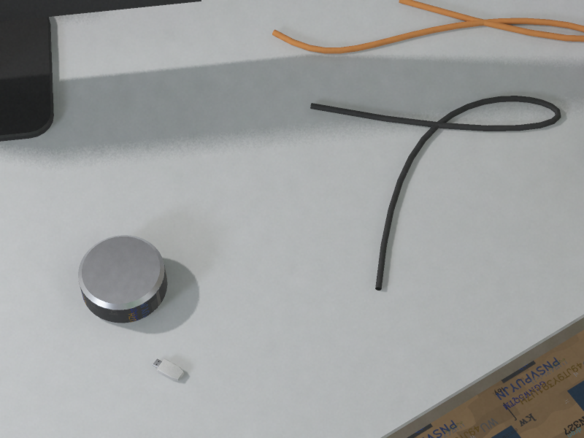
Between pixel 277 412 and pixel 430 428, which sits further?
pixel 430 428

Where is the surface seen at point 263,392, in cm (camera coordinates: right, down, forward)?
(-2.8, 16.6, 221.6)

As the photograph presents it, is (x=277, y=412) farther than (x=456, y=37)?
No

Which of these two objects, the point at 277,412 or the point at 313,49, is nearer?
the point at 277,412

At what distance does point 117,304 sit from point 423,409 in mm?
312

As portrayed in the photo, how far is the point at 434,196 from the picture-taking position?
7.626 ft

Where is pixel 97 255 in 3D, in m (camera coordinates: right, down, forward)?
(-0.191, 0.035, 2.268)

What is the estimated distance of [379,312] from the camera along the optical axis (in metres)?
2.257

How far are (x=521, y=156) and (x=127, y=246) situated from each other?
0.410 m

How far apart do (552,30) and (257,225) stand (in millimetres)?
385

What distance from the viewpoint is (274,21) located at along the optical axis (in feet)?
8.050

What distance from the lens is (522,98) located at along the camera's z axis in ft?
7.793

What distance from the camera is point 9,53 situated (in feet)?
7.998

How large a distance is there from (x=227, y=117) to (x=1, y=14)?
25.3cm

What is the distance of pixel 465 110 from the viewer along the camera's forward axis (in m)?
2.374

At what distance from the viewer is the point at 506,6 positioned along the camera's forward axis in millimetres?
2447

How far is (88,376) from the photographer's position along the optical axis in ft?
7.337
